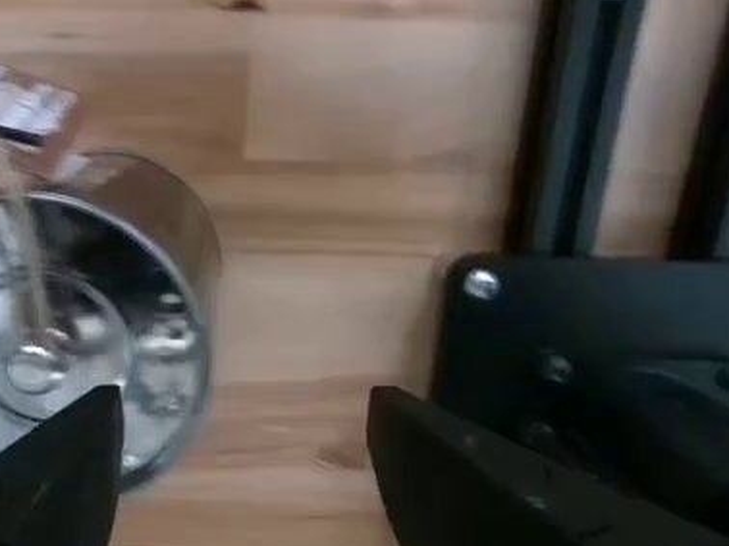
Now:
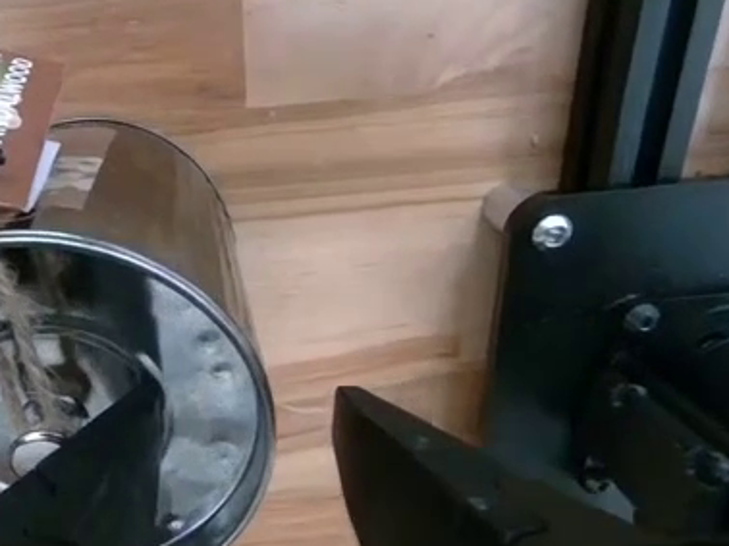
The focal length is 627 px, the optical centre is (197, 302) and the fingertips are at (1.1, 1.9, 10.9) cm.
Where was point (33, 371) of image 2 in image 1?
[39, 306]
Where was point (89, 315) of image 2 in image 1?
[86, 273]
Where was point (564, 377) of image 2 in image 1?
[489, 416]
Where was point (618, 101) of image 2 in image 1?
[541, 187]
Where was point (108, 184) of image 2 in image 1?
[120, 185]
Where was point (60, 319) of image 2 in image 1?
[65, 270]
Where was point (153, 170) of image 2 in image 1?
[160, 187]
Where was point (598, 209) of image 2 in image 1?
[520, 270]
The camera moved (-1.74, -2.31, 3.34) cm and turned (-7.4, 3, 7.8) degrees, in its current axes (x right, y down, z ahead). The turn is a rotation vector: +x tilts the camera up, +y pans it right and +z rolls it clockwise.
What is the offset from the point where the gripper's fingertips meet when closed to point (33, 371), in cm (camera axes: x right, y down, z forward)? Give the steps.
Same point in image 1: (39, 306)
Lens distortion: small
Corrected for the turn = (39, 306) rotated by (7.4, -3, -7.8) degrees = (-1, 249)
Disparity in y = 249 - 371 = -122 px
Pixels from centre = 249 - 302 = -53 px
Depth = (focal length · move down - pixels from centre · move ahead) / disparity = (627 · (-2.31) - (-53) · 3.34) / (-122) = (-1448.37 - (-177.02)) / (-122) = -1271.35 / (-122) = 10.4 cm
Right of the camera = (x - centre x) · depth / focal length = (33 - 197) · 10.4 / 627 = -2.7 cm
Down from the camera = (y - centre y) · depth / focal length = (371 - 302) · 10.4 / 627 = 1.1 cm
From the fingertips = (right, down, depth) - fingertips = (-2.7, 1.1, 10.4) - (1.1, 1.9, 10.9) = (-3.8, -0.8, -0.5) cm
If I closed now, would that point be between the fingertips? maybe
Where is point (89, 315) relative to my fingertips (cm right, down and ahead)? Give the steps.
Same point in image 1: (86, 273)
Lens distortion: small
Corrected for the turn = (86, 273) rotated by (7.4, -3, -7.8) degrees = (42, 208)
Disparity in y = 208 - 315 = -107 px
Pixels from centre = 208 - 302 = -94 px
Depth = (focal length · move down - pixels from centre · move ahead) / disparity = (627 · (-2.31) - (-94) · 3.34) / (-107) = (-1448.37 - (-313.96)) / (-107) = -1134.41 / (-107) = 10.6 cm
Right of the camera = (x - centre x) · depth / focal length = (89 - 197) · 10.6 / 627 = -1.8 cm
Down from the camera = (y - centre y) · depth / focal length = (315 - 302) · 10.6 / 627 = 0.2 cm
From the fingertips = (right, down, depth) - fingertips = (-1.8, 0.2, 10.6) - (1.1, 1.9, 10.9) = (-2.9, -1.7, -0.3) cm
If I closed now, would that point be between the fingertips? maybe
